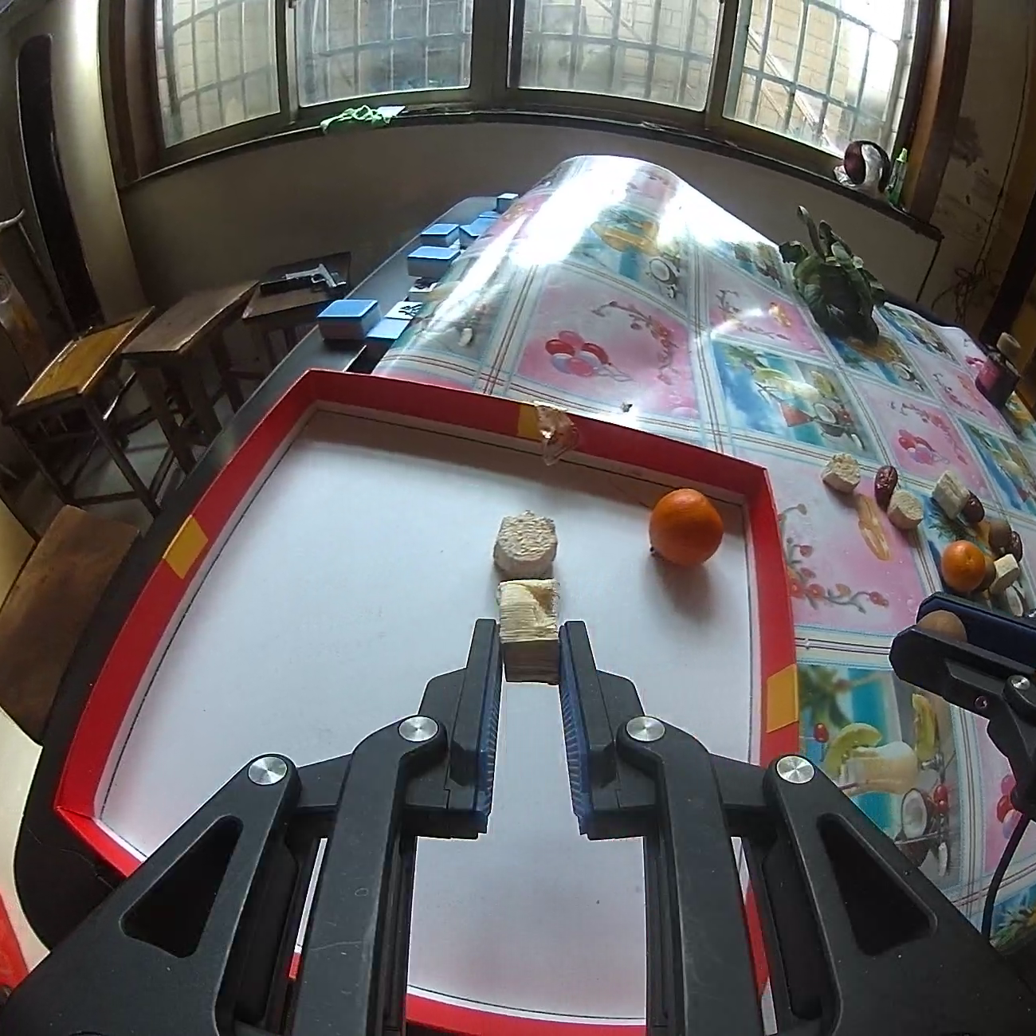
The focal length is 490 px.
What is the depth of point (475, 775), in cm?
7.2
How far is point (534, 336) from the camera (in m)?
0.323
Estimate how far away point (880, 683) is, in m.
0.190
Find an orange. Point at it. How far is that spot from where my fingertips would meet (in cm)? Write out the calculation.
Where the fingertips would meet: at (525, 648), depth ≈ 13.1 cm
Orange: at (684, 527), depth ≈ 20.7 cm
Forward = object depth − fingertip depth = 20.7 − 13.1 = 7.6 cm
Right of the fingertips ≈ 6.9 cm
Down from the fingertips ≈ -3.2 cm
Distance = √(forward² + right² + down²) = √(7.6² + 6.9² + (-3.2)²) = 10.8 cm
